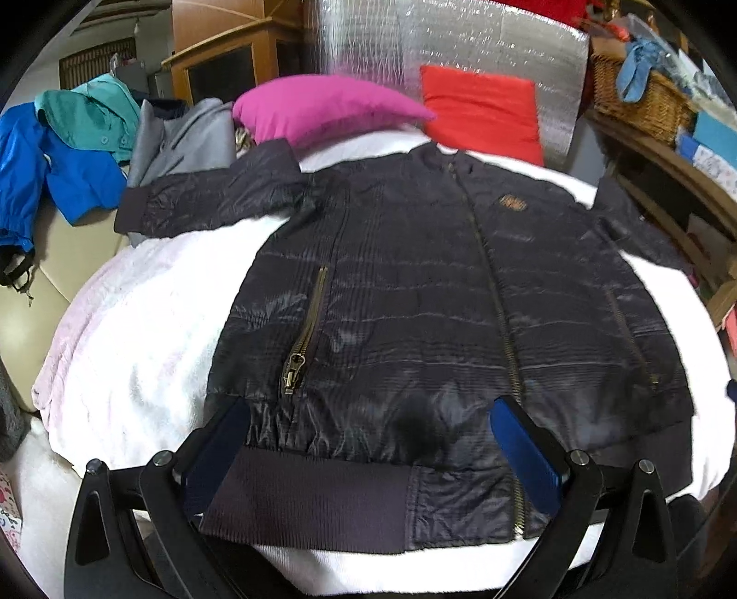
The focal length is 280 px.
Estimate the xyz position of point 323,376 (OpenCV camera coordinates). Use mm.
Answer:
(-32, 43, 198)

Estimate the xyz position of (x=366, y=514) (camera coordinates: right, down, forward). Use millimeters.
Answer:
(-1, 120, 141)

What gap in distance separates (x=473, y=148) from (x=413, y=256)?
2.035 feet

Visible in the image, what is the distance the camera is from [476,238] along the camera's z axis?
0.320 m

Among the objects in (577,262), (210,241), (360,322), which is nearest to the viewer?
(360,322)

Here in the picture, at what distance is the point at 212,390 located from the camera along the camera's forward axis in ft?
0.619

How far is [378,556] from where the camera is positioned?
0.126m

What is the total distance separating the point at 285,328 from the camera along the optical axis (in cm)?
23.2

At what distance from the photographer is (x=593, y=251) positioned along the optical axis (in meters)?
0.294

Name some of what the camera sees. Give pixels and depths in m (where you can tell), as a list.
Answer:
- white blanket (138, 332): 0.267 m
- silver foil panel (442, 42)
- black jacket (438, 313): 0.236 m

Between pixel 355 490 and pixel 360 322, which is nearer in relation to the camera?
pixel 355 490

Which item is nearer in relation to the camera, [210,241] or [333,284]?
[333,284]

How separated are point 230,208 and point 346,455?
0.407m

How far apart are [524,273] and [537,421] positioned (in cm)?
16.9

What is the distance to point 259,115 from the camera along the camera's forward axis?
0.440m

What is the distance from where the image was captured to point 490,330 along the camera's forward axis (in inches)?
8.56

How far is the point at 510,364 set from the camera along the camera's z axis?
19.0cm

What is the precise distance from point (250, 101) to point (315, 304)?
1.913ft
